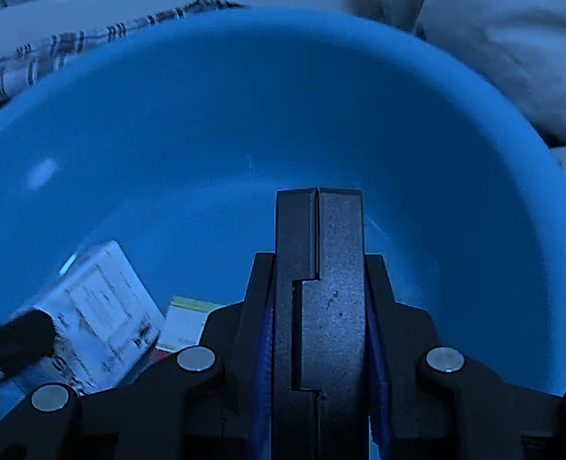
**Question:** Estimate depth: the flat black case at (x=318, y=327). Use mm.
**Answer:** 99

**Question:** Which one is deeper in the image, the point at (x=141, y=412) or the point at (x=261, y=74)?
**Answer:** point at (x=261, y=74)

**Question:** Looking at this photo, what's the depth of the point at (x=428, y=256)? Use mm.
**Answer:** 234

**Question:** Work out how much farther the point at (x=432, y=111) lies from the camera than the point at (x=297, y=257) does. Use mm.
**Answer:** 93

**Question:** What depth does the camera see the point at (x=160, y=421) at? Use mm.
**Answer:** 68

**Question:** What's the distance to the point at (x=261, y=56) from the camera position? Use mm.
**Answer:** 256

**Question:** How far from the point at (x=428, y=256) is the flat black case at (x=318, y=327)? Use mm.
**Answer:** 150

